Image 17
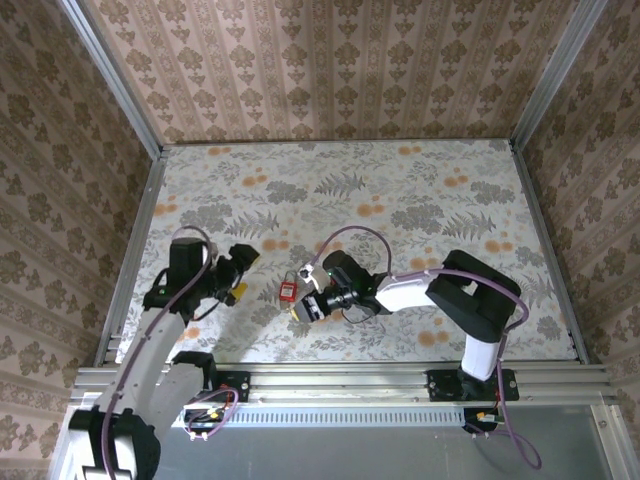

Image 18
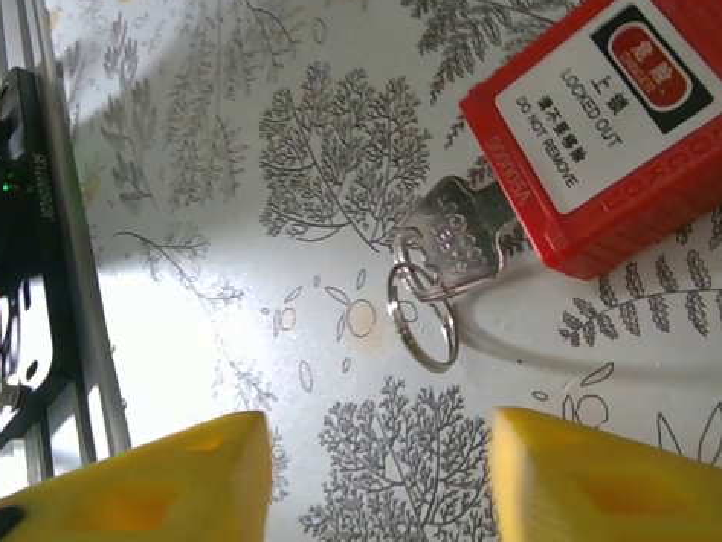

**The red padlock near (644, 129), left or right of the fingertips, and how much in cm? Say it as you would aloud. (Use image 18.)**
right: four centimetres

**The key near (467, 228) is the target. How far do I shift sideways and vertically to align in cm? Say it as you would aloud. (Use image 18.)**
right: two centimetres, up: one centimetre

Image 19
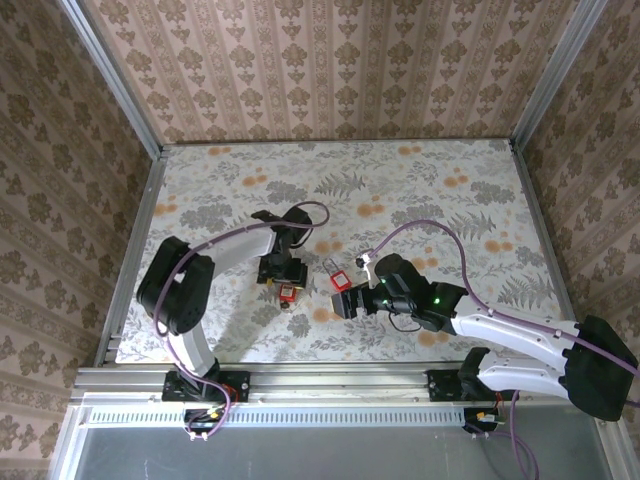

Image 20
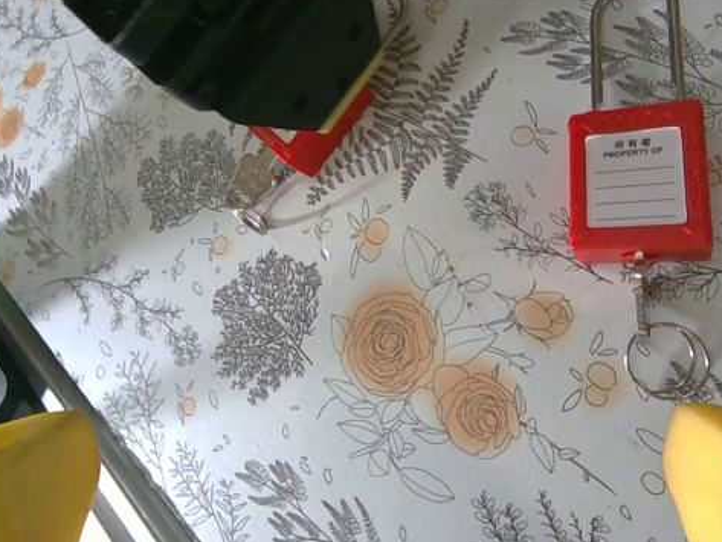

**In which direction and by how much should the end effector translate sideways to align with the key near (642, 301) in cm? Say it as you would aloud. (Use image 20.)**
right: eight centimetres

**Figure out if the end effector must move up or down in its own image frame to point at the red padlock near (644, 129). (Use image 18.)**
up

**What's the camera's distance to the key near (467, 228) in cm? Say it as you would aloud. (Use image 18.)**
thirteen centimetres

